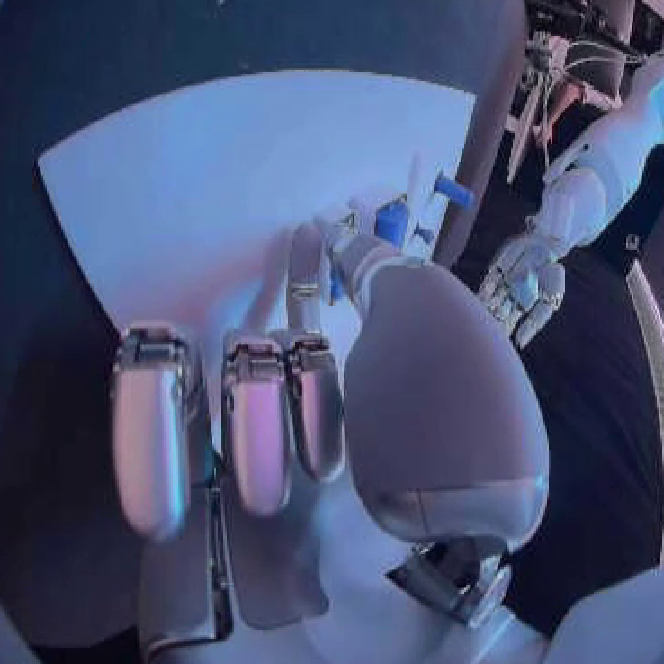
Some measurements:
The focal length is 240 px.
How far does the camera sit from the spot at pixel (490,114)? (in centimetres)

approximately 30.2 centimetres

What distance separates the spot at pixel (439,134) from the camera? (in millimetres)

approximately 197 millimetres

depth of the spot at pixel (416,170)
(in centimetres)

approximately 19.5 centimetres

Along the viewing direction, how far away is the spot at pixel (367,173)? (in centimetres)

approximately 15.2 centimetres

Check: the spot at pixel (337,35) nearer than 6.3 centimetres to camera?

no

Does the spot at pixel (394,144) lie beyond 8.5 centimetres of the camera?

yes

